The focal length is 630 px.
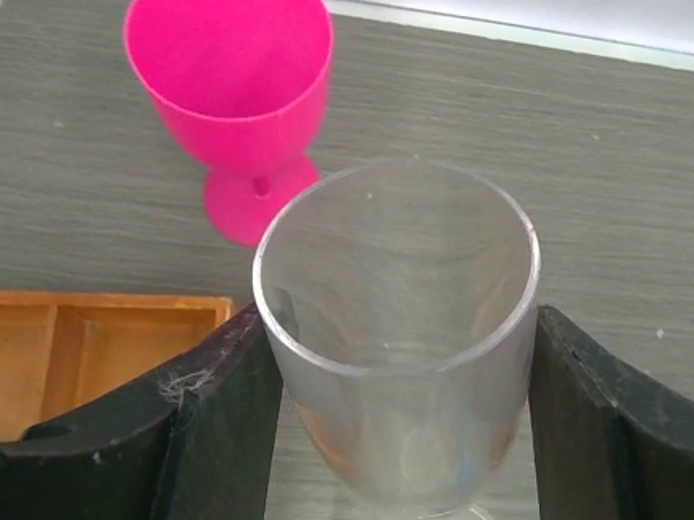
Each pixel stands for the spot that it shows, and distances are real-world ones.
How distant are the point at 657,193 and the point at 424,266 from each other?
1.104 feet

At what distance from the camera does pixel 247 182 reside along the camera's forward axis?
1.348 ft

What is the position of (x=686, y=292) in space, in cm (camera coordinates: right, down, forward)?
(23.0, 2.2, 40.6)

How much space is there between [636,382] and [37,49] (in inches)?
17.97

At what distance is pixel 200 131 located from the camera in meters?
0.26

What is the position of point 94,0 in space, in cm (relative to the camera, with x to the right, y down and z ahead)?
(-17.5, -18.1, 45.2)

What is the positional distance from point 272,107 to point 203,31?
2.37 inches

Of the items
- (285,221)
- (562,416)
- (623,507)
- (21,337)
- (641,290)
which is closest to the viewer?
(623,507)

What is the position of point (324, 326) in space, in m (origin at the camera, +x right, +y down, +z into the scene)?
(-0.005, 0.016, 0.160)

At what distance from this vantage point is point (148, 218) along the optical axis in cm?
40.7

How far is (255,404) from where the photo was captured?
121mm

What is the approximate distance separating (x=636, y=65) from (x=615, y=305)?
193mm

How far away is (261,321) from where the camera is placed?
131 millimetres

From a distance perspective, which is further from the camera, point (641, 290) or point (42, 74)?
point (42, 74)

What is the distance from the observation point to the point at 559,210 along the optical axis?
0.42 m

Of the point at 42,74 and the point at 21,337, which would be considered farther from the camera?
the point at 42,74

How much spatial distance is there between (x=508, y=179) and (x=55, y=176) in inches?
11.53

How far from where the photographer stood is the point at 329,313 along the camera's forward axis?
0.525 feet

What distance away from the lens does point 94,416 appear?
3.37 inches

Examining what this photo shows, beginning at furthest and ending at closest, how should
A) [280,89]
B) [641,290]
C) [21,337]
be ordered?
[641,290] > [21,337] > [280,89]

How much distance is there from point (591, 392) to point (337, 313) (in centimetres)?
8.2

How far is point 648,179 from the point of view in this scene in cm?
42.9

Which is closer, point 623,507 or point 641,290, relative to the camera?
point 623,507
